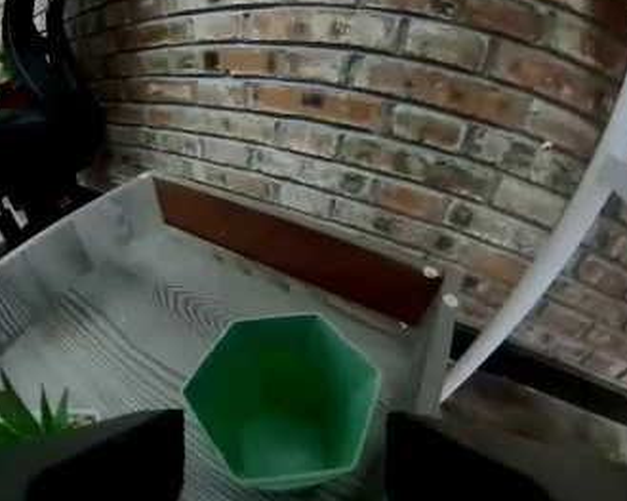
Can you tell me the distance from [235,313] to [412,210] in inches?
14.16

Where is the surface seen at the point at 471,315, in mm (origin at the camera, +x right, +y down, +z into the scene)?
(319, 125, 541)

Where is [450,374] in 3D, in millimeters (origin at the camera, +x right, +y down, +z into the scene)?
(240, 209, 454)

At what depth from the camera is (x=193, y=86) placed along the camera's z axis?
0.50 m

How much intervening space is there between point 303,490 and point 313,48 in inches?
20.12

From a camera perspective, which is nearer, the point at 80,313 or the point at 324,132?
the point at 80,313

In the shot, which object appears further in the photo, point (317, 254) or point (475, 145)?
point (475, 145)

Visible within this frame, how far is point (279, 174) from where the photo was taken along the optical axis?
1.789 feet

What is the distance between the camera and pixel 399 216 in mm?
495

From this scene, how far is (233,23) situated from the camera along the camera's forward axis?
0.41m

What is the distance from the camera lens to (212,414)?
0.365 feet

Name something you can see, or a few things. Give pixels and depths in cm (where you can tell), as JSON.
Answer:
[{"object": "small potted plant", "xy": [16, 420]}, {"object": "low grey table", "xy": [90, 305], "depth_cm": 21.6}, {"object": "green hexagonal cup", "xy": [286, 400]}]

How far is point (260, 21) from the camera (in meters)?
0.39

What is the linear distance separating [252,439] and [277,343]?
79 mm

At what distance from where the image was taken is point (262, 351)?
129 millimetres

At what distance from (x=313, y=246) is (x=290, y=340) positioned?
0.12 m

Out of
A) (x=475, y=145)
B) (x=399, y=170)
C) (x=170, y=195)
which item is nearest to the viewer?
(x=170, y=195)

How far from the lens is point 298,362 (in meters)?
0.14
